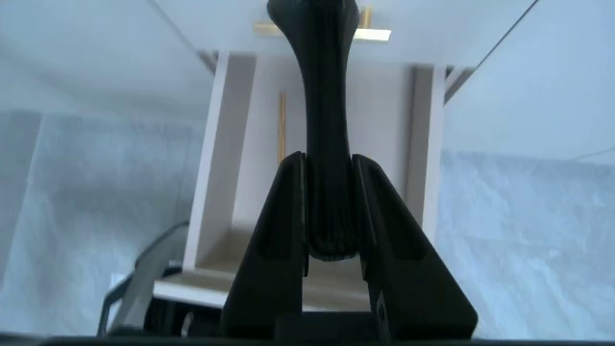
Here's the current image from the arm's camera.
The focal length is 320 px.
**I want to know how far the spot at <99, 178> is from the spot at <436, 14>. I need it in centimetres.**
approximately 111.6 centimetres

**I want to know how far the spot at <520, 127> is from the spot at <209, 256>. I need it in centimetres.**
approximately 65.6 centimetres

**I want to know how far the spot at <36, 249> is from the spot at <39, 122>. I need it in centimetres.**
approximately 43.4 centimetres

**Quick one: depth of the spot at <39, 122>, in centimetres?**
approximately 108.0 centimetres

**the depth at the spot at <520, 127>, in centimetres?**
approximately 64.1 centimetres

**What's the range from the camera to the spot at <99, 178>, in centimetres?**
approximately 104.7 centimetres

